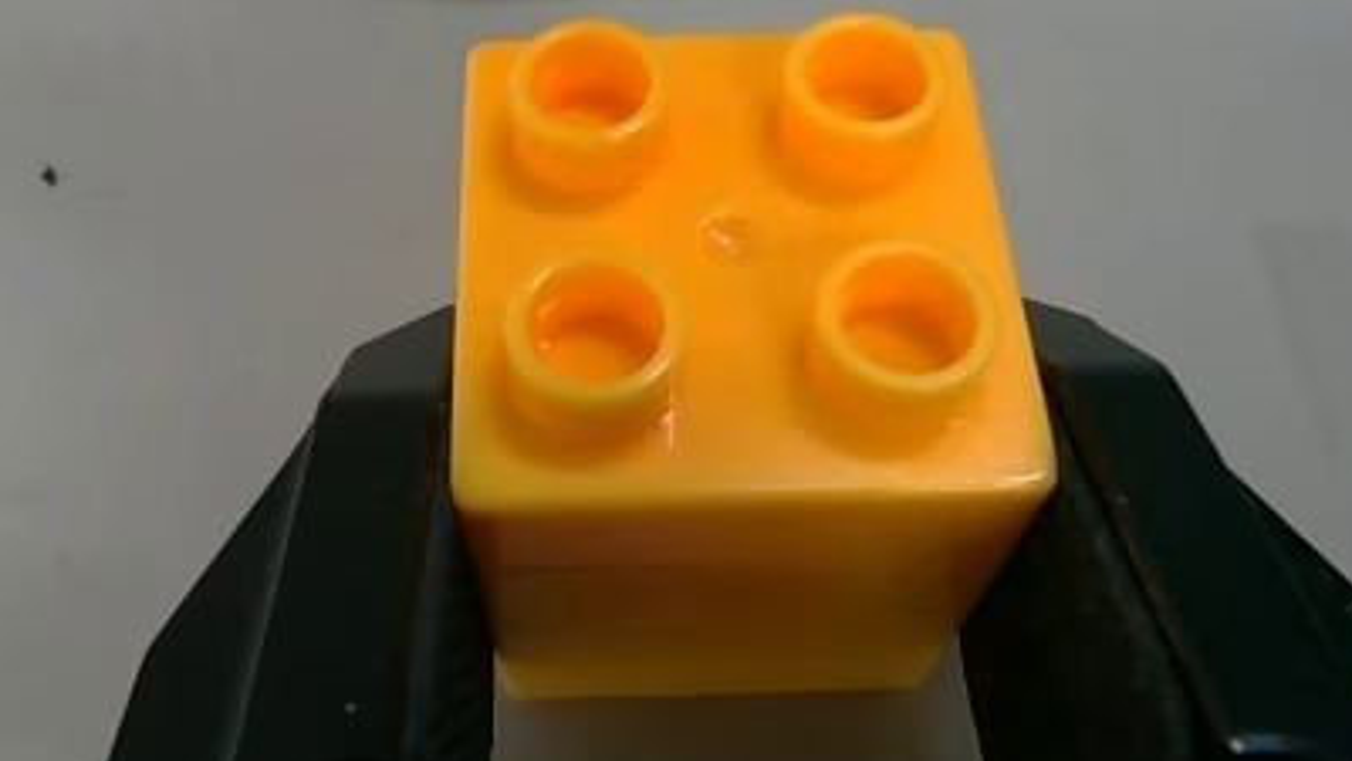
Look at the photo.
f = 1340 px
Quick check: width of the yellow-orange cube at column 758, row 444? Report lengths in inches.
1.3in
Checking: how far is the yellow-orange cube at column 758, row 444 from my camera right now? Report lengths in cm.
7.3cm
